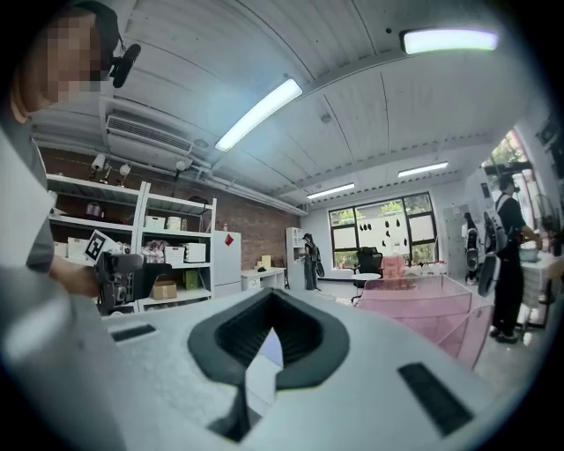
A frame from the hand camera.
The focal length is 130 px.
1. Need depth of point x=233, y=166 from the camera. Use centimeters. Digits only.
251.1
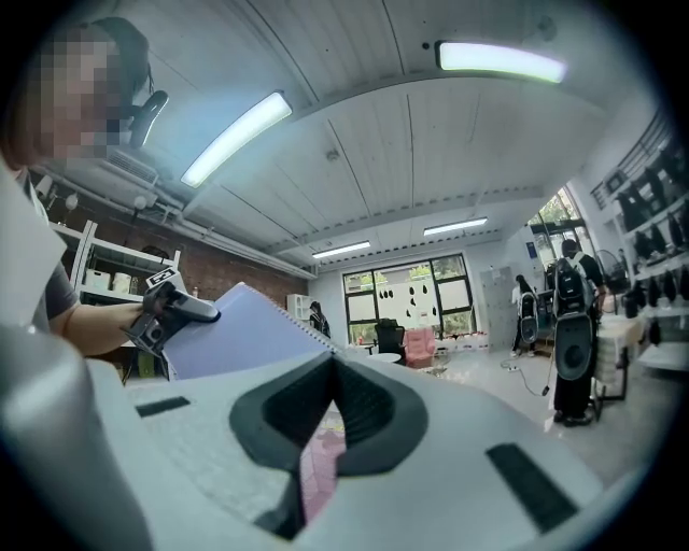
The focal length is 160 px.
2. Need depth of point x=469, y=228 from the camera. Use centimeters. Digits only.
318.4
